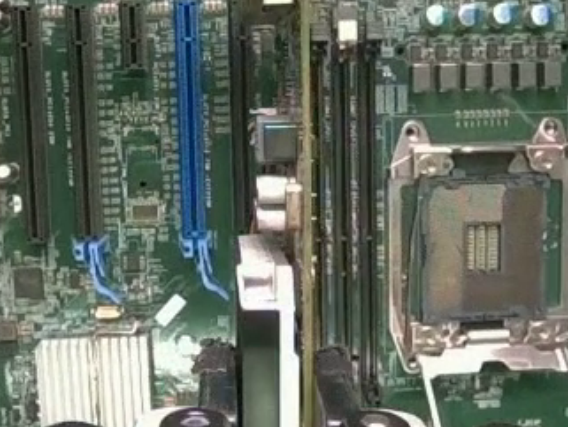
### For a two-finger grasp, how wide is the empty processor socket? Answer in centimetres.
~4.9 cm

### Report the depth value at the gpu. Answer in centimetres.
~13.5 cm

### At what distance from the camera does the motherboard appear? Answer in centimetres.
~27.0 cm

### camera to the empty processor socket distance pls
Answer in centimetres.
~28.2 cm

